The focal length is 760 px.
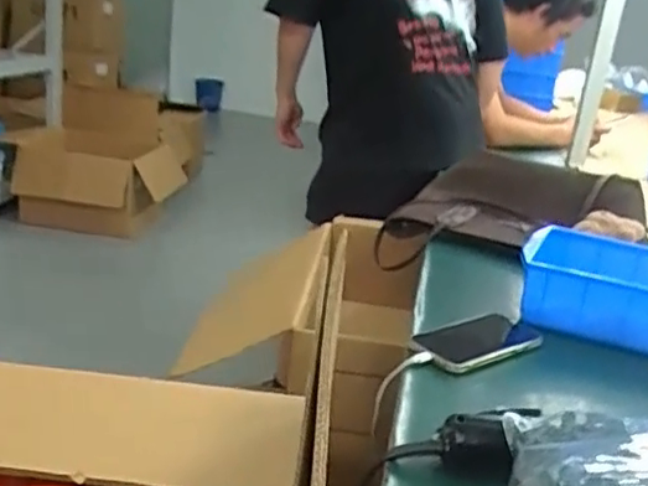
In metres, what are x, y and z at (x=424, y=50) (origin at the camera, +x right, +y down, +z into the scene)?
(0.200, -0.384, 1.508)

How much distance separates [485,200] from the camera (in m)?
1.192

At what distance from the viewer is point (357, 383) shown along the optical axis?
3.233 ft

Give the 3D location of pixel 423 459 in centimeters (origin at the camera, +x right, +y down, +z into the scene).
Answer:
(7.7, 16.9, 59.0)

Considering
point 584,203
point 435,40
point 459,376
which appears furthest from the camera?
point 435,40

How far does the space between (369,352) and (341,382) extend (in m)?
0.054

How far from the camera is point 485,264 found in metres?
1.061

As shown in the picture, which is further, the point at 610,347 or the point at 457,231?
the point at 457,231

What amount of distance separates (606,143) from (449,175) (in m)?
0.992

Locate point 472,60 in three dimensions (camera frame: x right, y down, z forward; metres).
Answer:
(0.324, -0.398, 1.643)

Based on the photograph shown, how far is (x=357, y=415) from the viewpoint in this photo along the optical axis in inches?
38.73

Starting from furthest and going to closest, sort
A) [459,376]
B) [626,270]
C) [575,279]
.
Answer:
[626,270] → [575,279] → [459,376]

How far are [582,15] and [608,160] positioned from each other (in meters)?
0.411

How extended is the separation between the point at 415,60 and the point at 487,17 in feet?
0.904

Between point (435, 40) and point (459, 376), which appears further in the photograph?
point (435, 40)

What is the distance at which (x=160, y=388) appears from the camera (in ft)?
2.656

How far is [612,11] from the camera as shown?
163.7 centimetres

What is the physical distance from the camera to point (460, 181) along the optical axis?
1.223 metres

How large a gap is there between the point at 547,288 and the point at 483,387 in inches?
6.47

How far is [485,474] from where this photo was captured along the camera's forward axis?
1.876 ft

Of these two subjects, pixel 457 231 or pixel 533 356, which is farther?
pixel 457 231

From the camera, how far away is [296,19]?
1.582 meters

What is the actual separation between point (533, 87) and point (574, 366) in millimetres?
1745
